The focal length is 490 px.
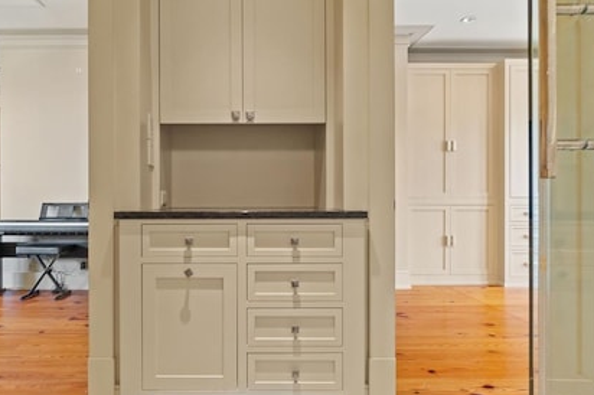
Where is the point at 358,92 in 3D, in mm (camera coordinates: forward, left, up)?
(2140, -258, 453)

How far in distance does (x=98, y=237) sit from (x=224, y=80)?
3.17 ft

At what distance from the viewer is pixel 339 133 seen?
7.31ft

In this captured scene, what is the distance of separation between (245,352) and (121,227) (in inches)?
28.5

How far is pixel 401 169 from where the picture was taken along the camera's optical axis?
4.83 metres

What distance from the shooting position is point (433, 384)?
2559mm

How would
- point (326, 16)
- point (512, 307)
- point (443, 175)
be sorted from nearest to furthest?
1. point (326, 16)
2. point (512, 307)
3. point (443, 175)

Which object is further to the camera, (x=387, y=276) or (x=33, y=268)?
(x=33, y=268)

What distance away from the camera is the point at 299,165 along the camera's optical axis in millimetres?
2724

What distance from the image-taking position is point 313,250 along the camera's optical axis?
2.03 meters

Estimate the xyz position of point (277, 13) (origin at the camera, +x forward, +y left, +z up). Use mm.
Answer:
(2362, 100, 896)

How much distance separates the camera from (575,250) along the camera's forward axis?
1473mm

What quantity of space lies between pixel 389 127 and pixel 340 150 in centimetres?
23

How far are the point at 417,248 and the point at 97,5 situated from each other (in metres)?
3.91

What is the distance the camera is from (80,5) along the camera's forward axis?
3880mm

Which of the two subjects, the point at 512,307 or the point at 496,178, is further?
the point at 496,178

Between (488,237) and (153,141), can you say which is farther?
(488,237)

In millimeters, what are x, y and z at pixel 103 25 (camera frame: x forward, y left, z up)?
(1987, 826, 733)

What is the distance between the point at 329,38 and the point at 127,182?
1180 millimetres

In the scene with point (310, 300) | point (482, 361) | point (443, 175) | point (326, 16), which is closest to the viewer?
point (310, 300)

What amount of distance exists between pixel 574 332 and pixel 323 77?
1498mm

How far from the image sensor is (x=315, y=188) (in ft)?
8.88

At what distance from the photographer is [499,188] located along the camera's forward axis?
16.5ft
